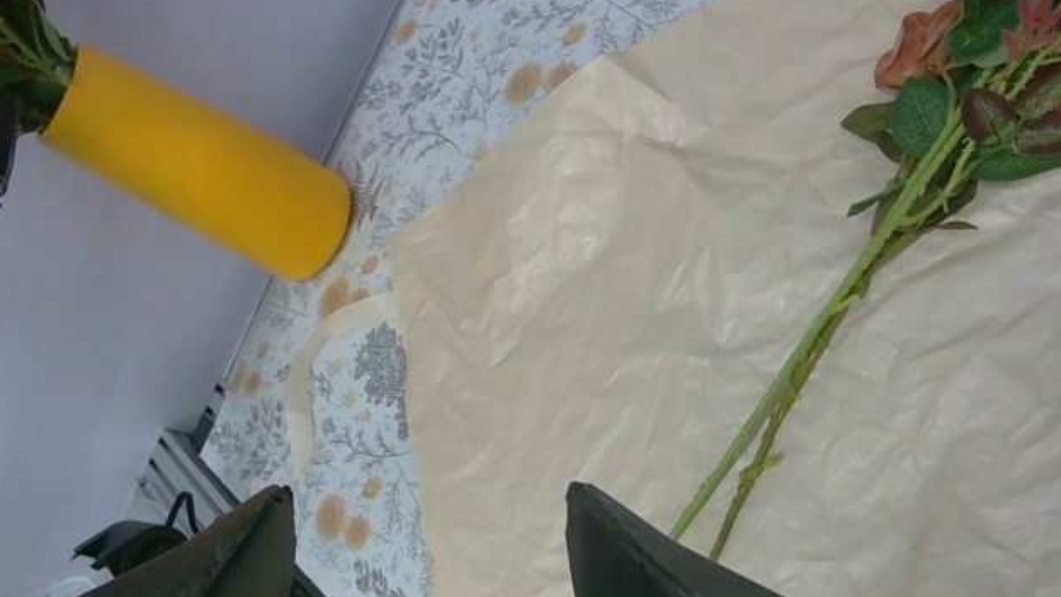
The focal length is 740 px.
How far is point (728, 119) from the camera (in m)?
0.465
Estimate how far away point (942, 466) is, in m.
0.338
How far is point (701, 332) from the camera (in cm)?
44.0
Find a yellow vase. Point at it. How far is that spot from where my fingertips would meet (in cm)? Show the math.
Where the fingertips would meet: at (429, 495), depth ~ 14.9 cm
Yellow vase: at (223, 179), depth ~ 64.9 cm
Forward = object depth - fingertip depth = 64.9 - 14.9 = 50.0 cm
Right of the fingertips ~ -18.5 cm
Down from the fingertips ~ -21.8 cm
Straight-line distance = sqrt(forward**2 + right**2 + down**2) = sqrt(50.0**2 + (-18.5)**2 + (-21.8)**2) = 57.6 cm
